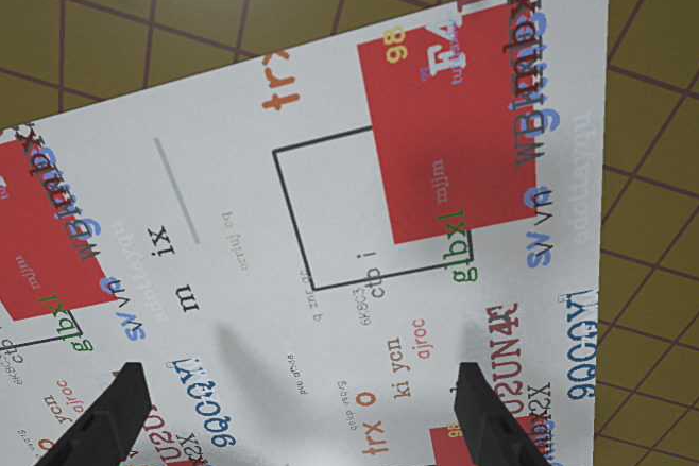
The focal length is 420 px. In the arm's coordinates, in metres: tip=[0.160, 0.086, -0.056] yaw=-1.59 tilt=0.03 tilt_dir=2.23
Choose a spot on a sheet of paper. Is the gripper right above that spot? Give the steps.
Sheet of paper: pixel (272, 261)
Going straight down, the gripper lands at: (309, 304)
Gap right in the picture: about -0.013 m
Gap up in the picture: about 0.019 m
Picture right, in the arm's axes = (cos(yaw), sin(yaw)) = (cos(-1.59), sin(-1.59)) = (-0.019, -1.000)
Picture up, in the arm's axes = (-sin(yaw), cos(yaw)) = (1.000, -0.019)
Move = gap right * picture right + gap up * picture up = -0.013 * (-0.019, -1.000) + 0.019 * (1.000, -0.019) = (0.019, 0.013) m
Target = tip + move = (0.160, 0.086) + (0.019, 0.013) = (0.179, 0.099) m
Length of the move = sqrt(0.019^2 + 0.013^2) = 0.023 m
Lined up (within 0.02 m)? 0.023 >= 0.02, so no
